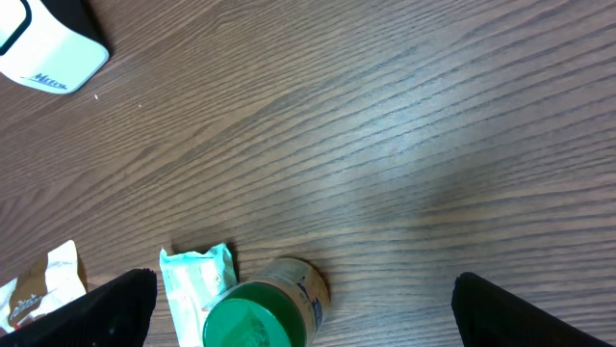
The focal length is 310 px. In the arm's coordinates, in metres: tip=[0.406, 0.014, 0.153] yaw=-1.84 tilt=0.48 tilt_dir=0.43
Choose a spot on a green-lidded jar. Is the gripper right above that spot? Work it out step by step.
Green-lidded jar: pixel (270, 314)
Going straight down, the gripper lands at: (370, 204)
Error right in the picture ≈ -0.048 m
Error up in the picture ≈ -0.057 m
Picture right, in the arm's axes = (cos(yaw), sin(yaw)) = (cos(-1.84), sin(-1.84)) = (-0.266, -0.964)
Picture up, in the arm's axes = (-sin(yaw), cos(yaw)) = (0.964, -0.266)
Move = error right × picture right + error up × picture up = -0.048 × (-0.266, -0.964) + (-0.057) × (0.964, -0.266) = (-0.042, 0.061) m
Target = tip + move = (0.406, 0.014) + (-0.042, 0.061) = (0.364, 0.075) m
Distance to move = √((-0.042)² + 0.061²) = 0.074 m
Lined up (within 0.02 m)? 0.074 ≥ 0.02, so no
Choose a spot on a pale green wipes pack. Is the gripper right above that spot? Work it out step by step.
Pale green wipes pack: pixel (199, 278)
Going straight down, the gripper lands at: (370, 204)
Error right in the picture ≈ -0.142 m
Error up in the picture ≈ -0.070 m
Picture right, in the arm's axes = (cos(yaw), sin(yaw)) = (cos(-1.84), sin(-1.84)) = (-0.266, -0.964)
Picture up, in the arm's axes = (-sin(yaw), cos(yaw)) = (0.964, -0.266)
Move = error right × picture right + error up × picture up = -0.142 × (-0.266, -0.964) + (-0.070) × (0.964, -0.266) = (-0.030, 0.156) m
Target = tip + move = (0.406, 0.014) + (-0.030, 0.156) = (0.376, 0.170) m
Distance to move = √((-0.030)² + 0.156²) = 0.159 m
Lined up (within 0.02 m)? 0.159 ≥ 0.02, so no
